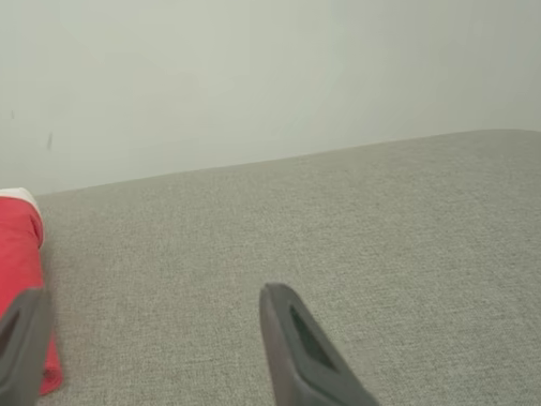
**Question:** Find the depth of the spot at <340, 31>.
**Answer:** about 607 mm

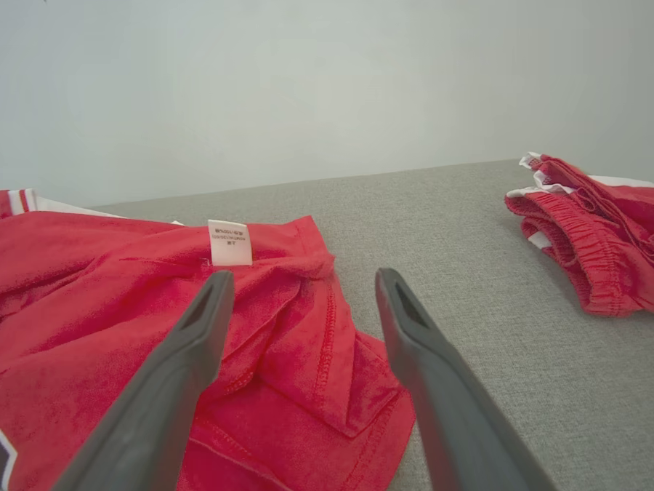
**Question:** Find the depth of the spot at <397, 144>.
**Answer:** about 601 mm

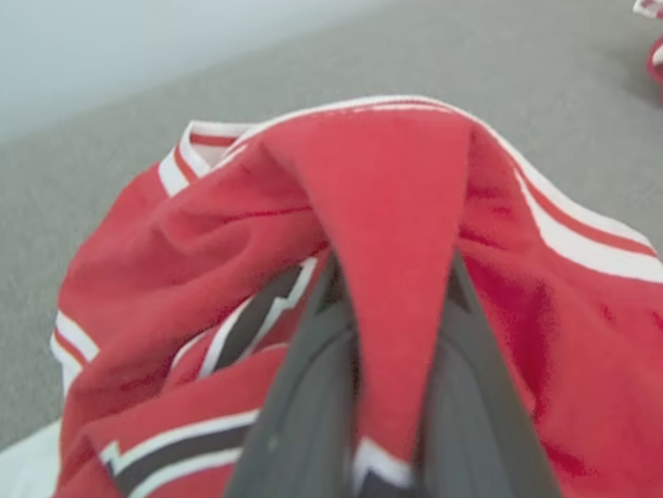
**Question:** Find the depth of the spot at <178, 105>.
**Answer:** about 372 mm

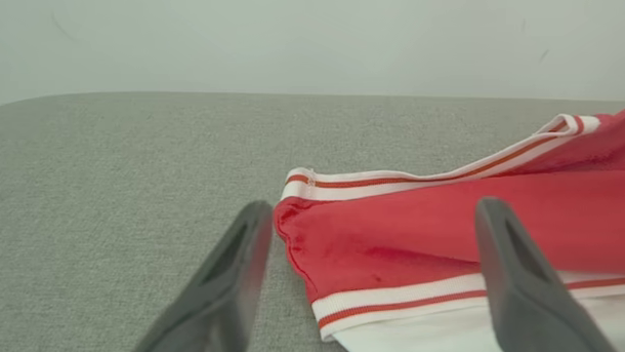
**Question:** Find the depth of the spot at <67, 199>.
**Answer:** about 318 mm

